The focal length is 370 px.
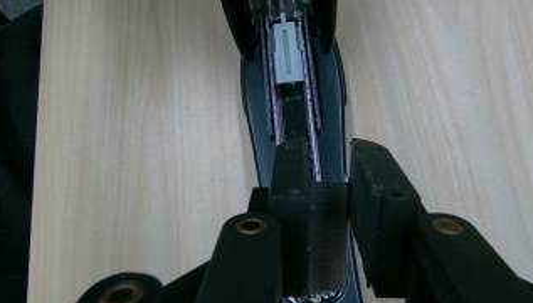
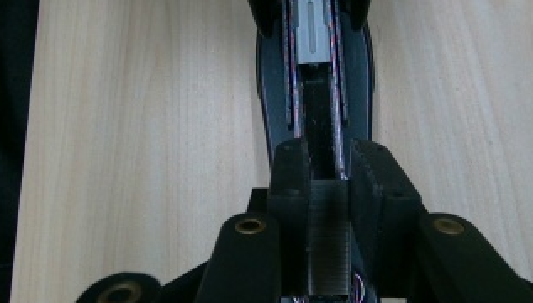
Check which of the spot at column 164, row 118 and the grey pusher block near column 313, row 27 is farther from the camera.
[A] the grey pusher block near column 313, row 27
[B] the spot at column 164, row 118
[B] the spot at column 164, row 118
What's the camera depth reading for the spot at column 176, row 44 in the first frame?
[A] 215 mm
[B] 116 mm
[A] 215 mm
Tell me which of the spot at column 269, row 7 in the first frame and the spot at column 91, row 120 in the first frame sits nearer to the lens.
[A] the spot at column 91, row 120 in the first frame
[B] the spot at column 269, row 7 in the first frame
[B] the spot at column 269, row 7 in the first frame
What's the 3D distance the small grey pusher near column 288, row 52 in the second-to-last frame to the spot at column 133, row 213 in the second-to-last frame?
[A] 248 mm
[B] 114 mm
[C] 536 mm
[B] 114 mm
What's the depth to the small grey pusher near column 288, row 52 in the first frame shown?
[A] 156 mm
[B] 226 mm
[A] 156 mm
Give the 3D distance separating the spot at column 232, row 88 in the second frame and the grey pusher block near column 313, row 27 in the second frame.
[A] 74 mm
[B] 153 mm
[A] 74 mm
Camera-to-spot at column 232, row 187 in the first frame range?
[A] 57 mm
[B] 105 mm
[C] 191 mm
[C] 191 mm
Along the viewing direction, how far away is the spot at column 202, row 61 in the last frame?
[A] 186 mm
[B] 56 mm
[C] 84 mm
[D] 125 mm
[A] 186 mm
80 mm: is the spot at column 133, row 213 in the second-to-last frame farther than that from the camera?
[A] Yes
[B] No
[A] Yes
